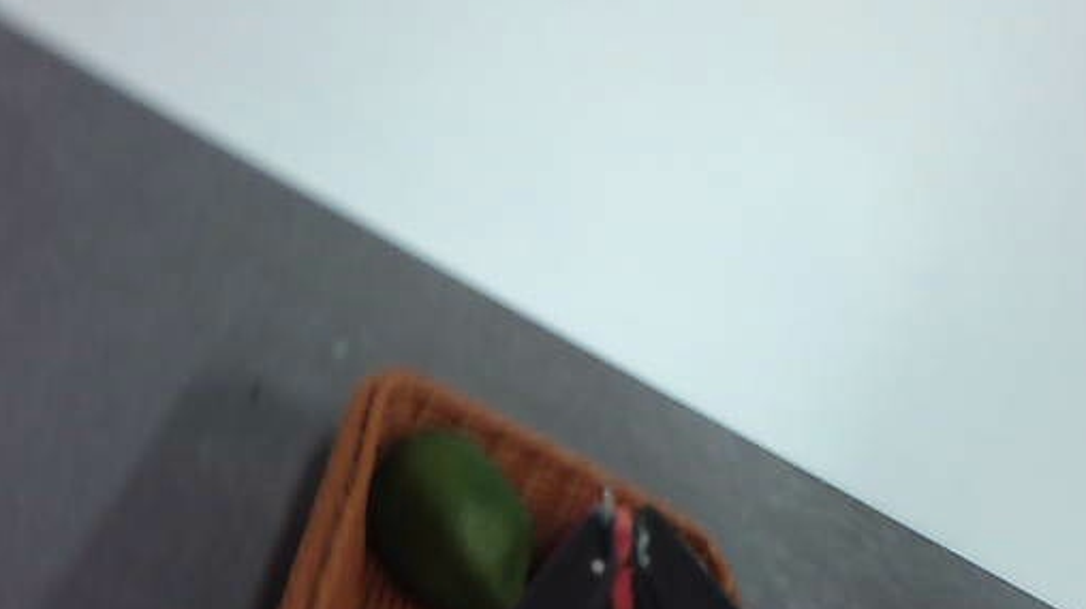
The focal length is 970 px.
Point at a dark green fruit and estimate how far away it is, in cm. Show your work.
Position in the image: (450, 528)
Endpoints: (391, 581), (506, 479)
Size in the image = √((506 - 391)² + (581 - 479)²) = 154 px
Actual size ≈ 6.0 cm
Distance = focal length · actual size / size in the image = 970 · 6.0 / 154 = 37.8 cm
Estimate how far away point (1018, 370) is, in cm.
85.2
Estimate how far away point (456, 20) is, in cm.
68.4
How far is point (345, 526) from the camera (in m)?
0.319
